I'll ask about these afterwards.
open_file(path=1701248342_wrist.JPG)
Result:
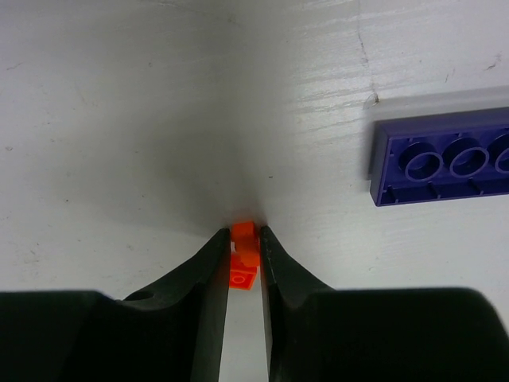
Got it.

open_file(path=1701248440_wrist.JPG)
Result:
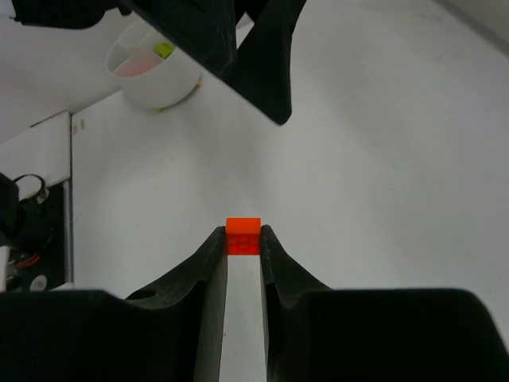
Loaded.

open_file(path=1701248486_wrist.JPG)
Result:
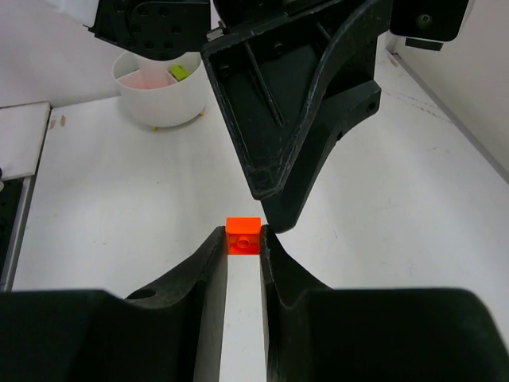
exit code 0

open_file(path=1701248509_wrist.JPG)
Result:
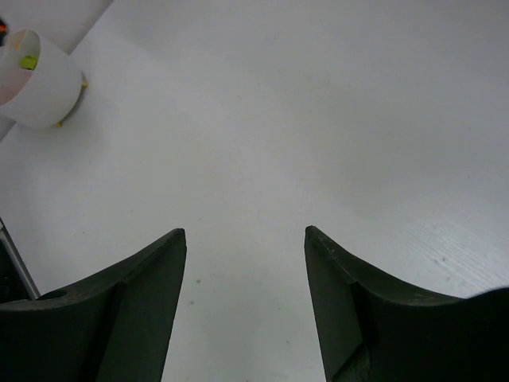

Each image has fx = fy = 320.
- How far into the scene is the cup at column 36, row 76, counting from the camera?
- 18.6 in.
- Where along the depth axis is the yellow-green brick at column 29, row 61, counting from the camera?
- 19.0 in.
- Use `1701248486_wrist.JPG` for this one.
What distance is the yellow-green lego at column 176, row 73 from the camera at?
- 19.1 in.
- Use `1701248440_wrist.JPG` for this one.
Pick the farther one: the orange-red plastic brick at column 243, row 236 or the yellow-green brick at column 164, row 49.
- The yellow-green brick.
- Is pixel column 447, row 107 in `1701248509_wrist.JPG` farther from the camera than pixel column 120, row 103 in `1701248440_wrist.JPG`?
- Nope.
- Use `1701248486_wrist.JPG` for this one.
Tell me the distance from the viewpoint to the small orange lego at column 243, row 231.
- 5.4 in.
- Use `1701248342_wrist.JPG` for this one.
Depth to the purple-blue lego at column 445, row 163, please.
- 4.4 in.
